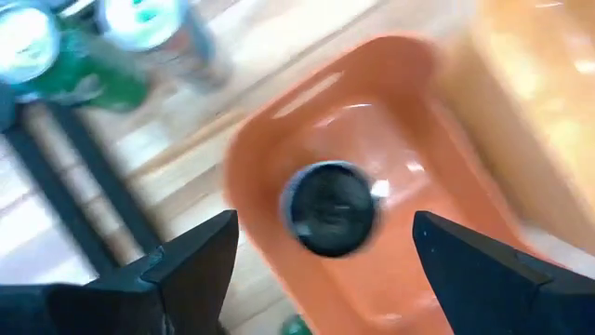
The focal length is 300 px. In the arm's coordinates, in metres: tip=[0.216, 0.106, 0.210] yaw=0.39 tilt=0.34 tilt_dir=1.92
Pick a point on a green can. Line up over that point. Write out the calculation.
Green can: pixel (59, 60)
Where the gripper would land: (317, 204)
Error right in the picture ≈ -0.176 m
Error up in the picture ≈ 0.096 m
Picture right, in the arm's axes = (cos(yaw), sin(yaw)) = (cos(0.39), sin(0.39)) = (0.925, 0.380)
Picture up, in the arm's axes = (-sin(yaw), cos(yaw)) = (-0.380, 0.925)
Move = error right × picture right + error up × picture up = -0.176 × (0.925, 0.380) + 0.096 × (-0.380, 0.925) = (-0.199, 0.022) m
Target = tip + move = (0.216, 0.106) + (-0.199, 0.022) = (0.017, 0.128) m
Length of the move = √((-0.199)² + 0.022²) = 0.200 m
Lined up already (within 0.02 m)? 0.200 ≥ 0.02, so no
